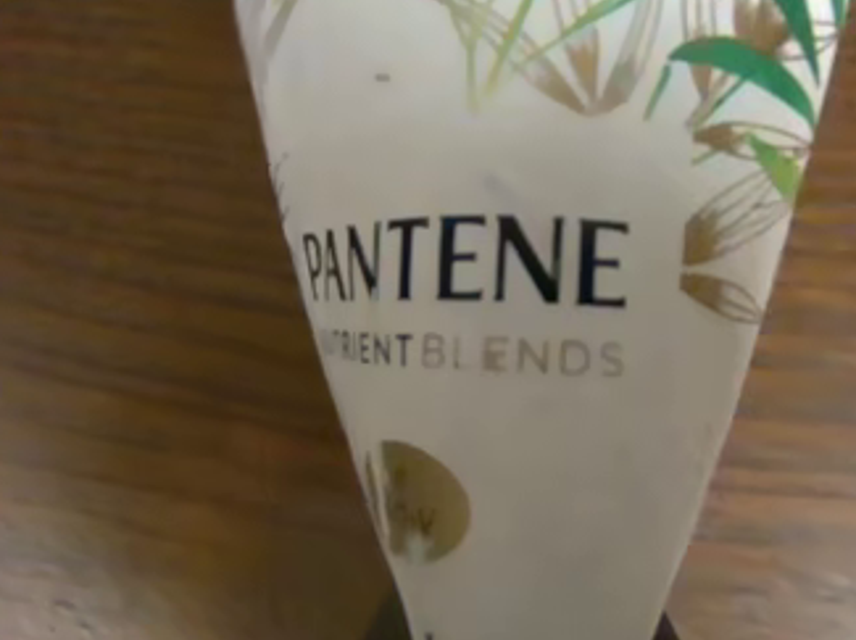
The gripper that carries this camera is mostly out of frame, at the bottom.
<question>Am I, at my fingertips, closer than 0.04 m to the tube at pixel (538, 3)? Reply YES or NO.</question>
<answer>NO</answer>
